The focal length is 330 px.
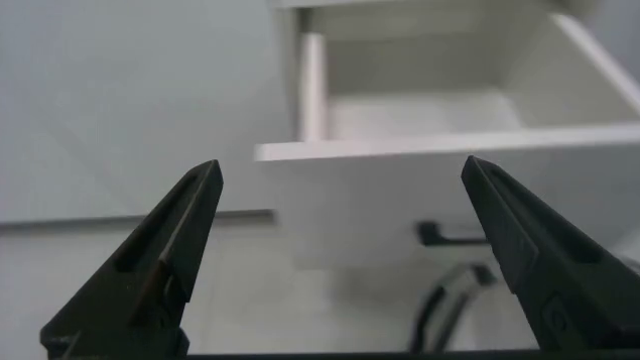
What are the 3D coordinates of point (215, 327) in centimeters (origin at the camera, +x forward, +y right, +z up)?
(68.3, -22.1, -31.0)

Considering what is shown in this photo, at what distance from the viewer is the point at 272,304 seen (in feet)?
2.310

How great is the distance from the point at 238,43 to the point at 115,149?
1.028 feet

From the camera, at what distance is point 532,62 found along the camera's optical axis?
17.13 inches

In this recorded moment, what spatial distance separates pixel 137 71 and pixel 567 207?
20.62 inches

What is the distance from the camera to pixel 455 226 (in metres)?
0.311

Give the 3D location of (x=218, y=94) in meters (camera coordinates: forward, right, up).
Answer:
(0.476, -0.147, 0.124)

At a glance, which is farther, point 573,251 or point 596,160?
point 596,160

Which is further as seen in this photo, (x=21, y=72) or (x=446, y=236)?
(x=21, y=72)

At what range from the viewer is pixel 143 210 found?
0.720 meters

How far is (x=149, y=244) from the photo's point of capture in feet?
0.280

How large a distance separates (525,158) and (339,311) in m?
0.542

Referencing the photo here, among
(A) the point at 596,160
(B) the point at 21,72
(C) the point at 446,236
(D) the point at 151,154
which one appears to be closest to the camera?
(A) the point at 596,160

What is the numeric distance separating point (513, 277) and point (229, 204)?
66.6 cm

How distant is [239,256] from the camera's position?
77.4 cm

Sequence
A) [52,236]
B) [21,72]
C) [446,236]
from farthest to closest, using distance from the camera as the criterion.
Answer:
1. [52,236]
2. [21,72]
3. [446,236]

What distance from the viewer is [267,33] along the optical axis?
1.332 feet

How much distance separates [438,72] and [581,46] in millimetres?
183

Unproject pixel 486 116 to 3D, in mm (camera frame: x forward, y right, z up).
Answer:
(492, 249, 95)

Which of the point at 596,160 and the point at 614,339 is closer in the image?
the point at 614,339

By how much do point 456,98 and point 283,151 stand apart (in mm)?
361

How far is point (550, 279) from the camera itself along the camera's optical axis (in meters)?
0.077

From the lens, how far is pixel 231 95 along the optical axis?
0.478 meters
